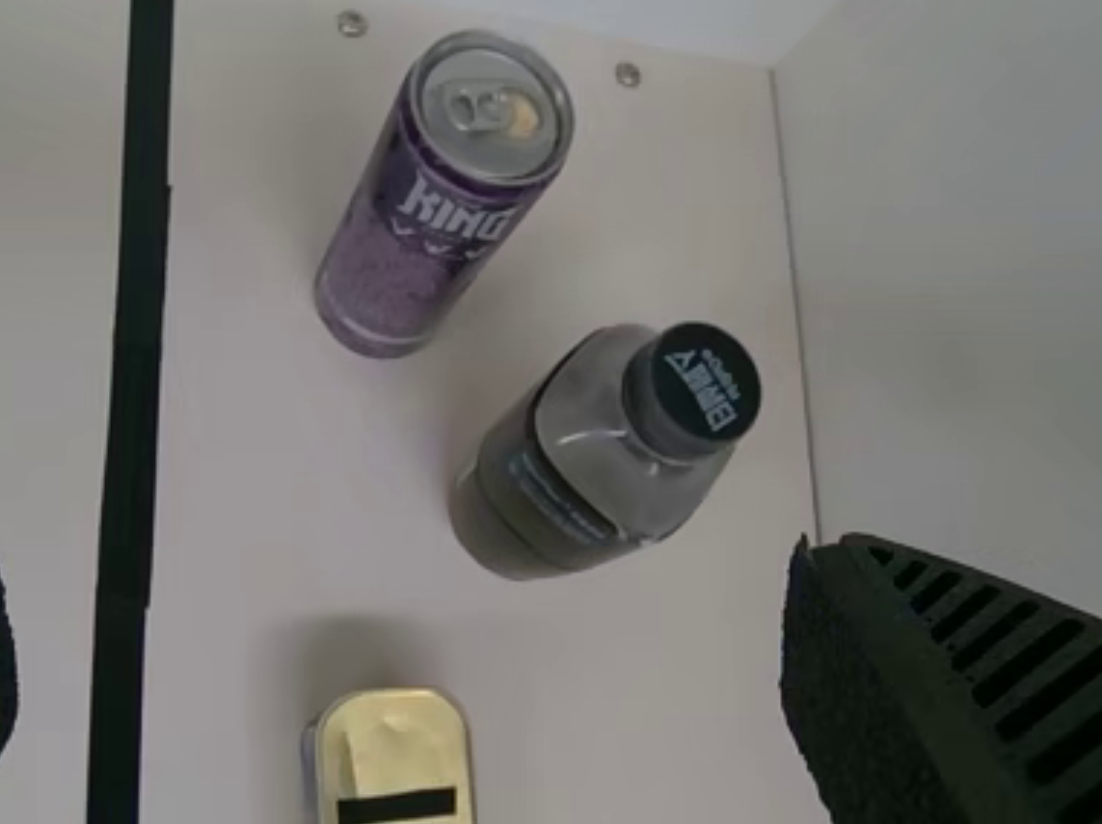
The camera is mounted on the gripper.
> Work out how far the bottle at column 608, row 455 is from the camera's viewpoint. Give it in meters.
That's 0.361 m.
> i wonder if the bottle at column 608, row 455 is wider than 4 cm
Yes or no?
Yes.
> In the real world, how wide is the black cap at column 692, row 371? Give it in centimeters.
Something like 4.1 cm.
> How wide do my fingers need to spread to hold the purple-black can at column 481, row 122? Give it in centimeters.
Approximately 5.3 cm.
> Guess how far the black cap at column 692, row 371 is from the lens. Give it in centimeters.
34.0 cm from the camera.
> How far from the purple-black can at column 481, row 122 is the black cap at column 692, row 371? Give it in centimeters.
My estimate is 10.2 cm.
